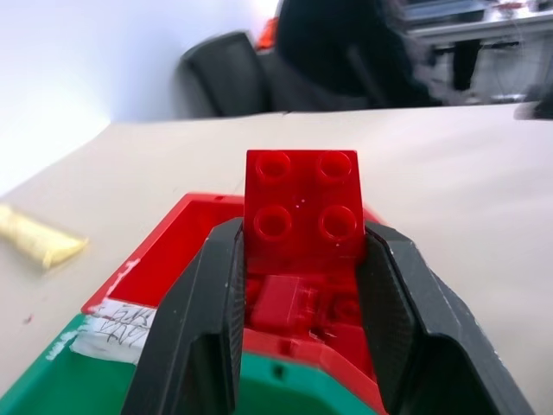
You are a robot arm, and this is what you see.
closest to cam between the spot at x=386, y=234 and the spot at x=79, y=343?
It looks like the spot at x=386, y=234 is nearer.
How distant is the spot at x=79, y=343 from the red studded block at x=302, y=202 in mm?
Around 166 millimeters.
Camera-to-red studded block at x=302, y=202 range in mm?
Its depth is about 93 millimeters.
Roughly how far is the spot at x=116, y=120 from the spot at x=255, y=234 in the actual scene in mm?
Somewhere around 764 millimeters.
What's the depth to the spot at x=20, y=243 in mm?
It's 419 millimeters away.
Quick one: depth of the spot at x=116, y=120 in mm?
About 742 millimeters from the camera.
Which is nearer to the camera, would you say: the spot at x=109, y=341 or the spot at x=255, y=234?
The spot at x=255, y=234.
